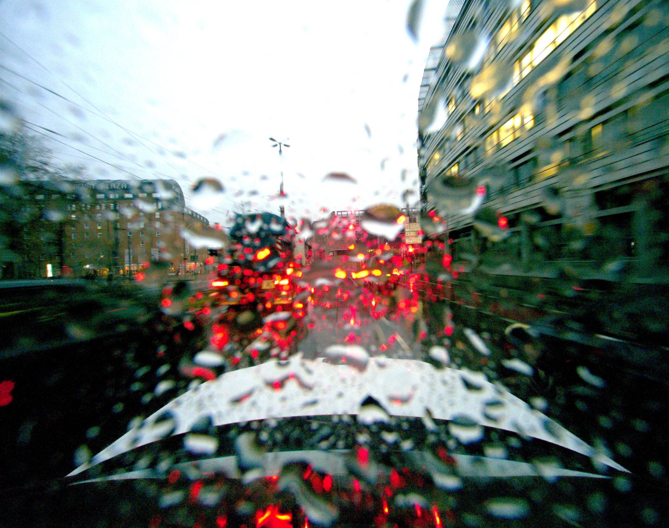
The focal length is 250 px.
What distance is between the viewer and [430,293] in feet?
113

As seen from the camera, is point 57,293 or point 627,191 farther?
point 627,191

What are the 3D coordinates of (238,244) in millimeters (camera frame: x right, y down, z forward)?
(-3697, -662, 9183)

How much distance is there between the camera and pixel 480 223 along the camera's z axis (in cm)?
2177

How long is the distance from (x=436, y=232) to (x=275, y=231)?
29925 mm

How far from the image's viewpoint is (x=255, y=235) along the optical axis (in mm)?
9019

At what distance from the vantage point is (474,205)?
21.4m

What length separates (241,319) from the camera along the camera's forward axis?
8.35m

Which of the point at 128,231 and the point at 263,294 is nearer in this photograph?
the point at 263,294

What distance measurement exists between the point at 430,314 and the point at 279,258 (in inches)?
1179

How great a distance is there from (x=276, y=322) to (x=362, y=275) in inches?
288

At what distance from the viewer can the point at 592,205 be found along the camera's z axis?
10455 millimetres

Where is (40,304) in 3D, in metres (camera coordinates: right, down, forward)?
(-2.53, 0.35, 2.12)

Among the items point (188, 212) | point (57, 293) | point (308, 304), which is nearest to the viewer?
point (57, 293)

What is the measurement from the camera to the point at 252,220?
8.94 meters

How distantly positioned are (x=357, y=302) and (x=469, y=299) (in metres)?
6.33

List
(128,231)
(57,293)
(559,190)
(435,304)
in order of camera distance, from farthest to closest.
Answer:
(128,231) > (435,304) > (559,190) > (57,293)

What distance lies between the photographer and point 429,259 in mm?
34758

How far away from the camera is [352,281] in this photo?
47.8 ft

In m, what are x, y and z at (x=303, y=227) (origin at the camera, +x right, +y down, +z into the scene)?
(-1.29, -1.28, 9.20)

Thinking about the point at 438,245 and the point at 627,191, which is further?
the point at 438,245

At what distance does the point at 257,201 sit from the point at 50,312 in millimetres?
7552

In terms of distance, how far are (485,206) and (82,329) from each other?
22.6m
